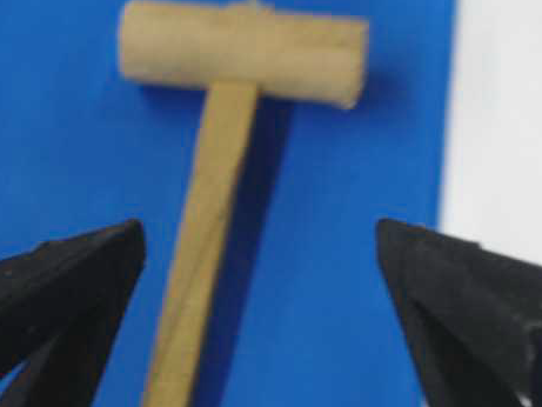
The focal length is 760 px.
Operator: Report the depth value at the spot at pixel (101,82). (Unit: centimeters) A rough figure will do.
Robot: 39 centimeters
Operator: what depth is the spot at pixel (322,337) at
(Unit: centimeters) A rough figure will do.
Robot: 32 centimeters
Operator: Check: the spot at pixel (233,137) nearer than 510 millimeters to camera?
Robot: yes
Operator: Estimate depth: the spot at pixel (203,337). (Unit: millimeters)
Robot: 303 millimeters
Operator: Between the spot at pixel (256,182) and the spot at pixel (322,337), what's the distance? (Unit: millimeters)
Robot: 82 millimeters
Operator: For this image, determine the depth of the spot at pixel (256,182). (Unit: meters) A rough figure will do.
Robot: 0.36 meters
